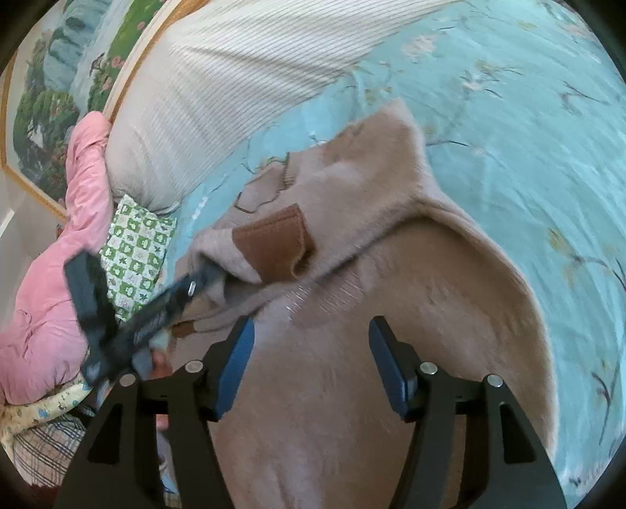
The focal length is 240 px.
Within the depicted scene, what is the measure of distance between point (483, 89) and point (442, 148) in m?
0.100

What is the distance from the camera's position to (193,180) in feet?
1.853

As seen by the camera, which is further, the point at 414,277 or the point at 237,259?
the point at 237,259

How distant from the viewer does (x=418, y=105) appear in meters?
0.202

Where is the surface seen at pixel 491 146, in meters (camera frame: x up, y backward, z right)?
(0.088, -0.130, 0.137)

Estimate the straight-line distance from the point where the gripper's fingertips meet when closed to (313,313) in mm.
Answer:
62

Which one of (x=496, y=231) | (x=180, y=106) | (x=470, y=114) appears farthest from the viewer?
(x=180, y=106)

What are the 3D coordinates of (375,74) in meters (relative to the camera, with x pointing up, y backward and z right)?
(0.285, -0.279, 0.097)

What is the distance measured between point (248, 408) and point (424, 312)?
0.160 metres

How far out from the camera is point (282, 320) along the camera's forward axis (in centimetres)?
20.3

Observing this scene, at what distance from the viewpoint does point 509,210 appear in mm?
108

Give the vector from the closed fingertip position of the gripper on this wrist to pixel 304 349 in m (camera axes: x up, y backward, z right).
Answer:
(-0.033, -0.055, -0.007)

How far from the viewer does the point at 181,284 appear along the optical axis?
16.6 centimetres

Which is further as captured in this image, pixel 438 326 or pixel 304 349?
pixel 304 349

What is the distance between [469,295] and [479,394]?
0.058m

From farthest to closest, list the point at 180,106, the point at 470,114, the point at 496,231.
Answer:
the point at 180,106 > the point at 470,114 > the point at 496,231

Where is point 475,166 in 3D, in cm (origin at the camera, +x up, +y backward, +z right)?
(6.9, -13.7, 12.0)

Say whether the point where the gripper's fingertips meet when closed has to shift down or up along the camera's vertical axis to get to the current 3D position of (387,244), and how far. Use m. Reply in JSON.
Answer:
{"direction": "up", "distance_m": 0.048}

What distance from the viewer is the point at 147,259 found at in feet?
1.767

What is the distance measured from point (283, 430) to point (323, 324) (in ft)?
0.297

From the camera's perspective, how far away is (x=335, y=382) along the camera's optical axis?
153mm

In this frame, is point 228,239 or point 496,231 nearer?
point 496,231

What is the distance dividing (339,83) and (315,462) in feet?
1.637

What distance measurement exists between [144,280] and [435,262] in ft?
2.123

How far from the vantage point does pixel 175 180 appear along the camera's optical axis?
55.4 centimetres

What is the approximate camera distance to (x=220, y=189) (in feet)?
1.499

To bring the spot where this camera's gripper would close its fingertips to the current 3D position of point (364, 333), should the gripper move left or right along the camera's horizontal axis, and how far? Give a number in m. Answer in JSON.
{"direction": "right", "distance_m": 0.034}
